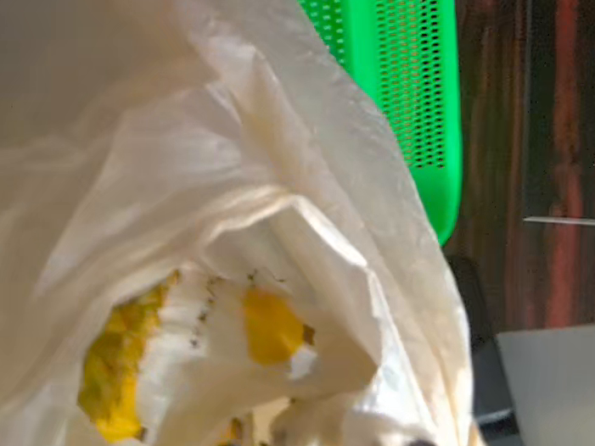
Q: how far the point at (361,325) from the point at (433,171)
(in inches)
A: About 21.8 inches
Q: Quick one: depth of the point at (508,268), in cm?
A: About 77.3 centimeters
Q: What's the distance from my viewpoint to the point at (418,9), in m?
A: About 0.607 meters
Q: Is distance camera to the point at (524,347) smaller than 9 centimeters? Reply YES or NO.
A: NO
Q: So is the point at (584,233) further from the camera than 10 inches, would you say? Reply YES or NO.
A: YES
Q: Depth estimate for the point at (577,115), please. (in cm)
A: About 72.9 centimeters
